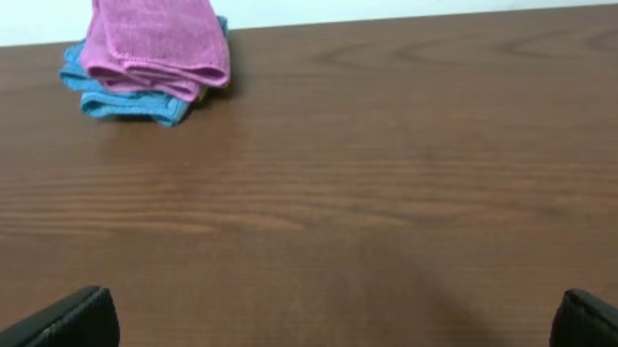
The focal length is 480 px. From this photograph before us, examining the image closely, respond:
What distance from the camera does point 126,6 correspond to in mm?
444

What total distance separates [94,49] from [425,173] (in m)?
0.30

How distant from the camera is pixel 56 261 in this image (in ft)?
1.11

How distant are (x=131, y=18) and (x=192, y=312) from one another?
11.02 inches

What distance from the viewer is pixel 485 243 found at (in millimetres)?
304

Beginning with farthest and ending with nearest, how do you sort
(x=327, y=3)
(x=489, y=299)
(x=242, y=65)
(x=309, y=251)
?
(x=327, y=3)
(x=242, y=65)
(x=309, y=251)
(x=489, y=299)

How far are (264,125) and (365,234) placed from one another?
0.17 m

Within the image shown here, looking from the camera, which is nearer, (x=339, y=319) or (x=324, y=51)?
(x=339, y=319)

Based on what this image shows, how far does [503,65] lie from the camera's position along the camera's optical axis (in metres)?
0.47

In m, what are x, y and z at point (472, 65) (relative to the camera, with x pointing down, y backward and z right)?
(-0.113, -0.482, 0.170)

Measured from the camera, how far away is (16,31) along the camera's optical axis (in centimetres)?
67.4

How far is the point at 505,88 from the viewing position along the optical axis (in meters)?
0.44

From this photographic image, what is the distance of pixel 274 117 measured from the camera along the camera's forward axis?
44.7 cm

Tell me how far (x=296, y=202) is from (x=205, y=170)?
0.09 meters

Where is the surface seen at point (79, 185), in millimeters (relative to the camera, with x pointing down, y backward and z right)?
(9, -401, -189)

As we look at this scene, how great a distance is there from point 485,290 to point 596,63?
31.3 cm

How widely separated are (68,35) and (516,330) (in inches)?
26.56

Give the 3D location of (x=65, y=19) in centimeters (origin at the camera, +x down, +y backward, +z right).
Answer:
(-21.3, -65.9, -33.7)

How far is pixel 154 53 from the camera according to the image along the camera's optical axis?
41.5 centimetres

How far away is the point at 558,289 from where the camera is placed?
0.27m

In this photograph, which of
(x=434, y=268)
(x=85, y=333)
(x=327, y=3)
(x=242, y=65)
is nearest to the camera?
(x=85, y=333)

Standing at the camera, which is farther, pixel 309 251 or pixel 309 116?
pixel 309 116
